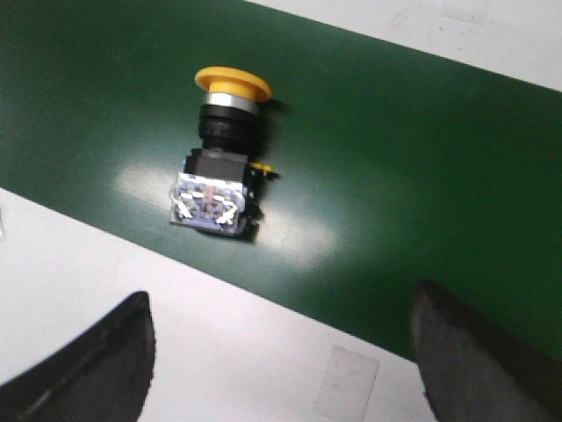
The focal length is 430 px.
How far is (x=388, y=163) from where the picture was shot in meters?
0.225

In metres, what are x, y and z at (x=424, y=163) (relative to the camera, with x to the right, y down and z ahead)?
(0.075, -0.019, 0.222)

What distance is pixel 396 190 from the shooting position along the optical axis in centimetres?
22.2

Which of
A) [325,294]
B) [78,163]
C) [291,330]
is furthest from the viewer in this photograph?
[291,330]

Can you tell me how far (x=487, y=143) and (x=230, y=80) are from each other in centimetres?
13.2

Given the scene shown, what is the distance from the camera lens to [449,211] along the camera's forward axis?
21.7 cm

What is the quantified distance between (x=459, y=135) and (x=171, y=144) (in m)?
0.153

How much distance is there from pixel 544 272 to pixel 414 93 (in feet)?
0.354

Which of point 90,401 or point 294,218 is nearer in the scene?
point 90,401

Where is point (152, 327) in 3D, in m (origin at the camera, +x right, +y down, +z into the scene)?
(-0.032, 0.032, 0.110)

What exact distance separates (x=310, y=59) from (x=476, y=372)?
0.192 m

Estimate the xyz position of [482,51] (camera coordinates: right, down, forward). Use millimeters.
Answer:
(138, -101, 295)

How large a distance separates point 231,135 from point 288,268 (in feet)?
0.240

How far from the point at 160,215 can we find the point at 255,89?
85 millimetres

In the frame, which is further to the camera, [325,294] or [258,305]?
[258,305]

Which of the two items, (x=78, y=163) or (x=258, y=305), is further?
(x=258, y=305)

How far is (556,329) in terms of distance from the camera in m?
0.203

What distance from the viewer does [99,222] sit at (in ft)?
0.781

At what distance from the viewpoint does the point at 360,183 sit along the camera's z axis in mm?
225

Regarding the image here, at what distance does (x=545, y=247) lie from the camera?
209mm

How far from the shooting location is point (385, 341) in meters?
0.211

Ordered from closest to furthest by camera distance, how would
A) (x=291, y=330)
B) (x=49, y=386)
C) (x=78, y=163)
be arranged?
(x=49, y=386) → (x=78, y=163) → (x=291, y=330)

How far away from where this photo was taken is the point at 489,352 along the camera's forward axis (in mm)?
79
